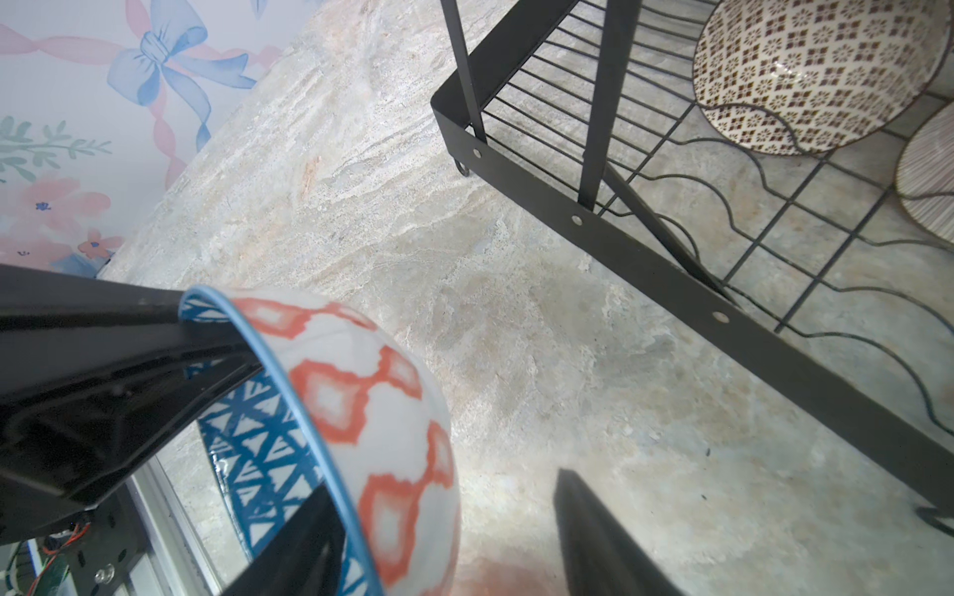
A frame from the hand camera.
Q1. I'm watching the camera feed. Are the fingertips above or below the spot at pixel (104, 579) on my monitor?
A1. above

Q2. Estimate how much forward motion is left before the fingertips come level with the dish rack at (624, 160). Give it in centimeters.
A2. 24.1 centimeters

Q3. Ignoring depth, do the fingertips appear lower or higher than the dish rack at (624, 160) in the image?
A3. lower

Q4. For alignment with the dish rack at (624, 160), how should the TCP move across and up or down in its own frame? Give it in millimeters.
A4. 152 millimeters right, then 58 millimeters up

